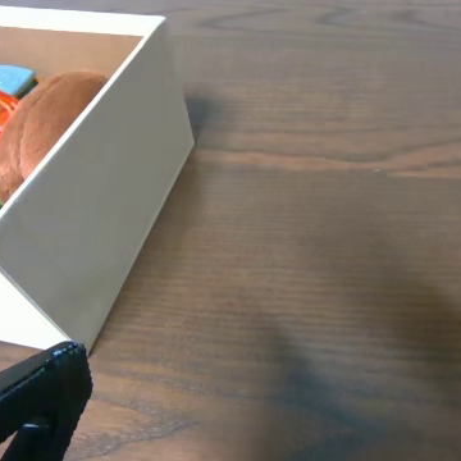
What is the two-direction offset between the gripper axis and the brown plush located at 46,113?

It's 12.6 cm to the left and 3.6 cm up.

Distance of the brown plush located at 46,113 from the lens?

Close to 22.1 cm.

